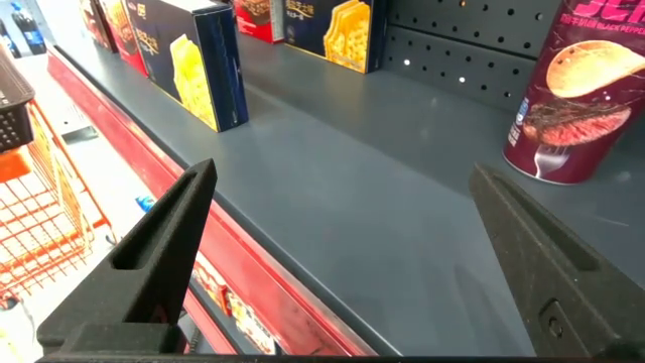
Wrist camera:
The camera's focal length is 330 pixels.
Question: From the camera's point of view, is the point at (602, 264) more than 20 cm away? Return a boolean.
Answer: False

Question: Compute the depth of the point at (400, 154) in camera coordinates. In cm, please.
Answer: Around 30.4 cm

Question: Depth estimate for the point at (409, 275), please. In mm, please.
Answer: Around 208 mm

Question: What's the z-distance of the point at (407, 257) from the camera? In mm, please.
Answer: Around 218 mm

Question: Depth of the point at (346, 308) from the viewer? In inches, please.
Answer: Around 7.4 in

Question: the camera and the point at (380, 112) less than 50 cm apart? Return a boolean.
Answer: True

